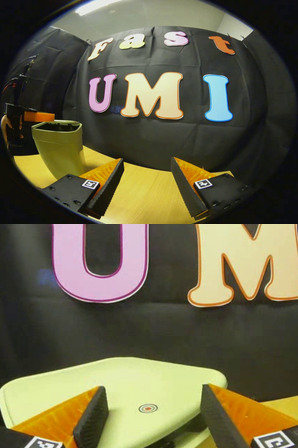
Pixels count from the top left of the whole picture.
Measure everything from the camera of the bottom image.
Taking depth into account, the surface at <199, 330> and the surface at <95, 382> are 363 millimetres apart.
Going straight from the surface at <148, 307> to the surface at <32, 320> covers 317 millimetres.
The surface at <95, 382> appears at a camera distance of 231 millimetres.
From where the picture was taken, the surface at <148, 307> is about 524 millimetres away.
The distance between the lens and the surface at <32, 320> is 541 millimetres.
